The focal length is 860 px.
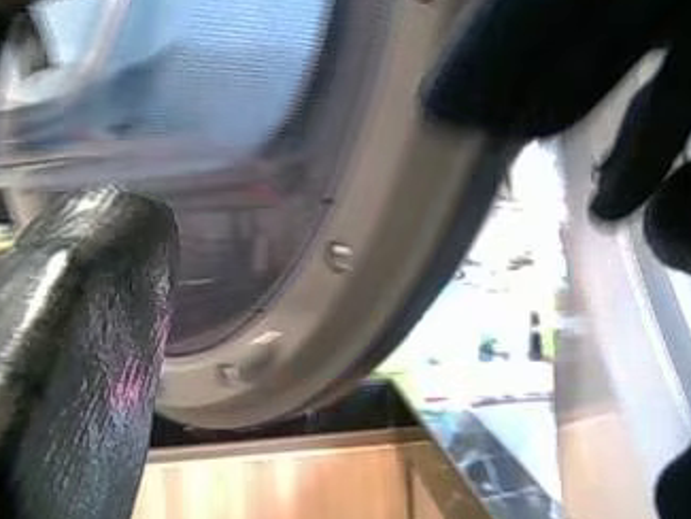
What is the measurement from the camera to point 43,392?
0.208 ft

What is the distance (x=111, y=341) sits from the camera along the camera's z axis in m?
0.075

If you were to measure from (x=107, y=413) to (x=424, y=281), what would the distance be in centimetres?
20.0

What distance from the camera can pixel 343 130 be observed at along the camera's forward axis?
27.4cm

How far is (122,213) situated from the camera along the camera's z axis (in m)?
0.087

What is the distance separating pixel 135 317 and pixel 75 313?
0.46 inches

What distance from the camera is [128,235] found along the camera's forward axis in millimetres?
84

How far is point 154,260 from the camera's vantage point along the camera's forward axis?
0.292ft

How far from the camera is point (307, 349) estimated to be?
0.973ft

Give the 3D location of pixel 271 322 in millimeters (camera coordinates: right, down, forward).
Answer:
(-26, 22, 305)

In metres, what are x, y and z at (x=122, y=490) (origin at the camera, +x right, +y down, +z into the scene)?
(-0.019, 0.020, 0.076)

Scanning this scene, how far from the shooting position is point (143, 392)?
0.083 metres

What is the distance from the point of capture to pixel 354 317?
0.281 meters

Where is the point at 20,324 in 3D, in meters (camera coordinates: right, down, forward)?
(-0.024, 0.005, 0.066)
